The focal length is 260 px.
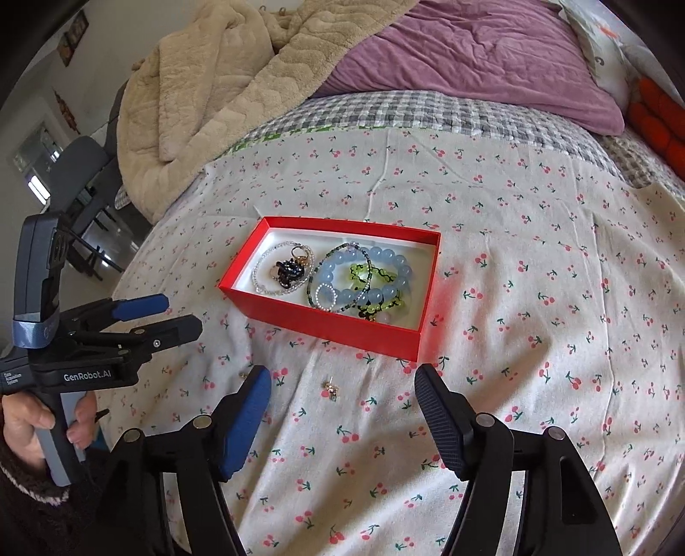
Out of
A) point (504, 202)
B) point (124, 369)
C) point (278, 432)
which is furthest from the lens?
point (504, 202)

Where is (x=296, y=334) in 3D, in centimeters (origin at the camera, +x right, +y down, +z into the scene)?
(-4.4, 3.1, 23.8)

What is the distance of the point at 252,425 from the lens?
3.40 inches

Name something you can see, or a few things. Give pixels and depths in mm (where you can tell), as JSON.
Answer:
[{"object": "earring", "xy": [332, 389], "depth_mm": 208}, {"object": "blue bead bracelet", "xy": [377, 274]}]

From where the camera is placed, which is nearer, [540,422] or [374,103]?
[540,422]

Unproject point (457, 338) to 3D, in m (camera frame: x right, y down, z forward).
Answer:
(0.094, 0.030, 0.202)

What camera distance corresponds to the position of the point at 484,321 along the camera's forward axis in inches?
7.91

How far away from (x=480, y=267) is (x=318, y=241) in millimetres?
158

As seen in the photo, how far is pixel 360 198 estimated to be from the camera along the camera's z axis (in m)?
0.300

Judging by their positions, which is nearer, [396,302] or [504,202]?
[396,302]

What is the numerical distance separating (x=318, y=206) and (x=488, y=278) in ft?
0.715

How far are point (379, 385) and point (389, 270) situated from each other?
0.304 feet

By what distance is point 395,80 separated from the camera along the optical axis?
0.418 m

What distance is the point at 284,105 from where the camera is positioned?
46.0 cm

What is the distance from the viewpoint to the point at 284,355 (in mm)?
228

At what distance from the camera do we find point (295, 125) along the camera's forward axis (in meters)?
0.413

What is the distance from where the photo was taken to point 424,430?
0.565 feet

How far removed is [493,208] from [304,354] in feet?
0.822
